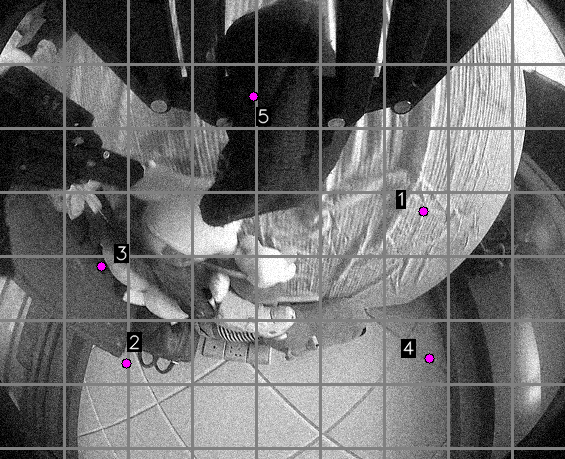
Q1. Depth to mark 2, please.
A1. In this image, the depth of mark 2 is roughly 598 millimeters.

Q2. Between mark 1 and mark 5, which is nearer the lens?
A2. Of the two, mark 5 and mark 1, the one nearest the camera is mark 5.

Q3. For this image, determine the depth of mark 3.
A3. The z-distance from the camera to mark 3 is 421 millimeters.

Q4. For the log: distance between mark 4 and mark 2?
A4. Between mark 4 and mark 2, the distance is 1201 millimeters.

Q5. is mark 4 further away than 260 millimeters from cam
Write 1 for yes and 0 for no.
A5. 1

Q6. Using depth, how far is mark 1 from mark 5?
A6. Straight-line distance, mark 1 to mark 5: 413 millimeters.

